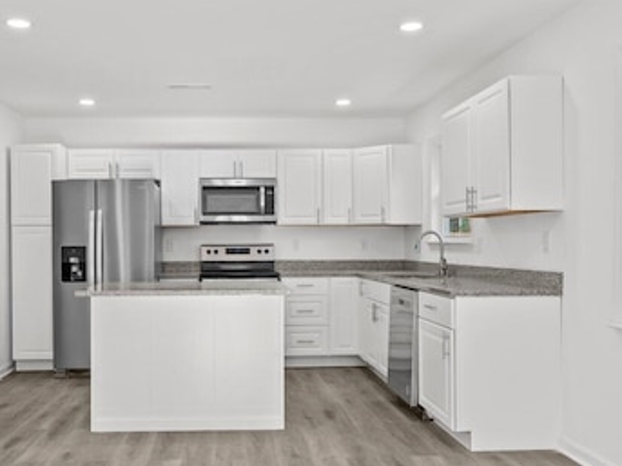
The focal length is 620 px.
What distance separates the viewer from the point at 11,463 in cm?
315

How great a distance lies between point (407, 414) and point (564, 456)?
1100 mm

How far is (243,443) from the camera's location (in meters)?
3.62

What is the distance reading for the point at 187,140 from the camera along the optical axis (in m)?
6.26

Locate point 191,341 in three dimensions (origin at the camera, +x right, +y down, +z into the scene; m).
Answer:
(-0.76, 0.69, 3.86)

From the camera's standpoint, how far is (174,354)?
12.6ft

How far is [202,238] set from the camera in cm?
625

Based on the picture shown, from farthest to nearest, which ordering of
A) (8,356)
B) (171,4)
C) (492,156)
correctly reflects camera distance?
(8,356) → (492,156) → (171,4)

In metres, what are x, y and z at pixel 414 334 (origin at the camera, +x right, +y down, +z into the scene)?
(0.69, 0.69, 4.28)

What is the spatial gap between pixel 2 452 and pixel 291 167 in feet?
12.1

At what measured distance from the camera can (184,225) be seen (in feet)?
19.5

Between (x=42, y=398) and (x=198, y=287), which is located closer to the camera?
(x=198, y=287)

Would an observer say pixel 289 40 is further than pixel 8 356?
No

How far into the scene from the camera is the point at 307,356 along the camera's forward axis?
6020 mm

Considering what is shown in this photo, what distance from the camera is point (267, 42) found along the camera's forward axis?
4.00m

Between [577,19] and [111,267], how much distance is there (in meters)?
3.95

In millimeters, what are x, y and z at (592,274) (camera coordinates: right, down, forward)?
(1452, 222, 3409)

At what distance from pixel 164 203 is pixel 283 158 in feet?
4.09

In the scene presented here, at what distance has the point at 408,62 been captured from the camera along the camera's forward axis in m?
4.61

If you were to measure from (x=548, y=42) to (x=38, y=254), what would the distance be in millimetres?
4383

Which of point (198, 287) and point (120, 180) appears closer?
point (198, 287)

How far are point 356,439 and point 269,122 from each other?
3.65 m

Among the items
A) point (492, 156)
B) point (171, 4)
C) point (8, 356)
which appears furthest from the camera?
point (8, 356)
